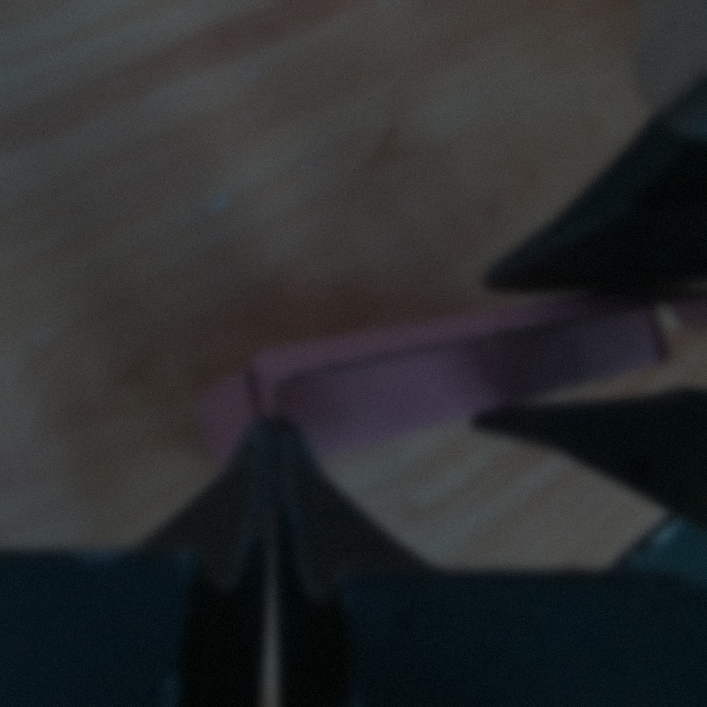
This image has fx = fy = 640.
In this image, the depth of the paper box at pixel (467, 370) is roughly 162 mm.
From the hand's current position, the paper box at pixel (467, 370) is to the right.
